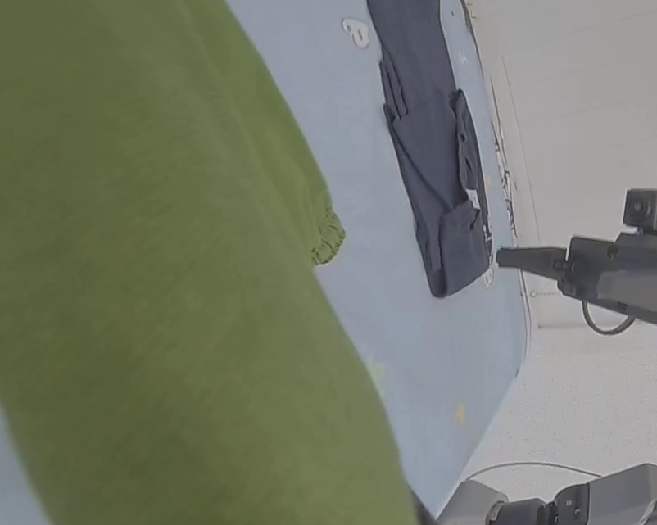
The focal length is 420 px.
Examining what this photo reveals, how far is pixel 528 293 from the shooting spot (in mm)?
896

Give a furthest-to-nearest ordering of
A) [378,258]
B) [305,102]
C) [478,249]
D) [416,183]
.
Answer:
[478,249]
[416,183]
[378,258]
[305,102]

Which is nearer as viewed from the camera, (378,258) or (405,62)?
(378,258)

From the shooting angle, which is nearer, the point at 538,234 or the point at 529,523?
the point at 529,523

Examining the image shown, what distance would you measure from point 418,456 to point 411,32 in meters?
0.53

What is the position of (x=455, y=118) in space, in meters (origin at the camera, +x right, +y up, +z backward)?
(0.187, 0.207, -0.581)

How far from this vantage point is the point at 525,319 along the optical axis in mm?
861

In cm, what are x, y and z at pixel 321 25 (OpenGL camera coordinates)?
(-0.6, 22.7, -37.0)

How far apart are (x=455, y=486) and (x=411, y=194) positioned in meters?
0.39

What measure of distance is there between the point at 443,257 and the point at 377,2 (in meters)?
0.33

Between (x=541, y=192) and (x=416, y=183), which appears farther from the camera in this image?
(x=541, y=192)

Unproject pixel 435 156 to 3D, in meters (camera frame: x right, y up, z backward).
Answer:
(0.139, 0.135, -0.527)

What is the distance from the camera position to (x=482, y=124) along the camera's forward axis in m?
0.77

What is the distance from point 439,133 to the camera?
542mm

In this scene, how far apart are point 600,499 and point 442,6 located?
0.81 metres

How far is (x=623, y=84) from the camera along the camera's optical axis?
700 mm

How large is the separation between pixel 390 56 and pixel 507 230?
0.49 meters

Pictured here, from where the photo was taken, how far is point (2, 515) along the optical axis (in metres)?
0.15

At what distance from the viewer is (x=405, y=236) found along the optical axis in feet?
1.52

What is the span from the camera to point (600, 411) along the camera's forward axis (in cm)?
77.1

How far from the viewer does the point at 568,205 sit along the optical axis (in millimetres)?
823

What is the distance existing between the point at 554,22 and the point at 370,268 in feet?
2.47

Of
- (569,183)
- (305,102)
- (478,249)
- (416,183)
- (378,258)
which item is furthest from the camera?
(569,183)
